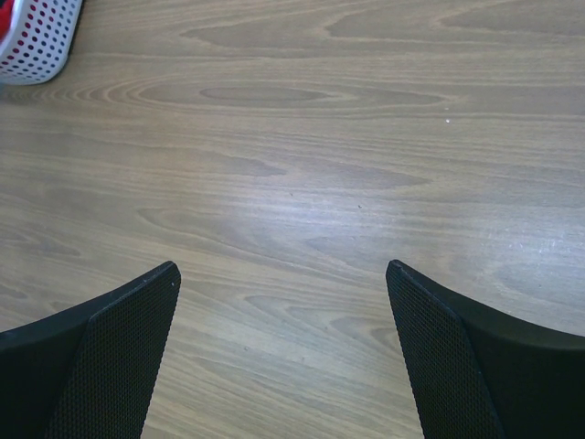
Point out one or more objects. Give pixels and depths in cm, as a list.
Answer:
- white basket (37, 41): 46.1 cm

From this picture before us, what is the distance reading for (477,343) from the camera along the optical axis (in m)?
0.075

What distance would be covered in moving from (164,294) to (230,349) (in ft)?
0.796

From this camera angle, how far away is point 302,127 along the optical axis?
0.355m

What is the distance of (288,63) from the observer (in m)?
0.370

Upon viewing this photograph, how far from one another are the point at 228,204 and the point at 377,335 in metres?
0.194

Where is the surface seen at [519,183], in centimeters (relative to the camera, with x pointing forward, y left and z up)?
(27.6, -17.5, 3.0)

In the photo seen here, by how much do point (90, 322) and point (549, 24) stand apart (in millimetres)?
367

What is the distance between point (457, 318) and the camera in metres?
0.086

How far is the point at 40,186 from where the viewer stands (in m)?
0.502

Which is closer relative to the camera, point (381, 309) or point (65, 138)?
point (381, 309)

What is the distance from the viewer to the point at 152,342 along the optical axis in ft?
0.400

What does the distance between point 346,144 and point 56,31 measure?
44.0 cm

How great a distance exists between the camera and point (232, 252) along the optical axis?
36.7cm

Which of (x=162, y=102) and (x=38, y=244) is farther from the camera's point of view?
(x=38, y=244)

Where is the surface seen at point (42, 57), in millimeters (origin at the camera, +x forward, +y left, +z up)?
(477, 340, 221)

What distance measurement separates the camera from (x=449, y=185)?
0.296m
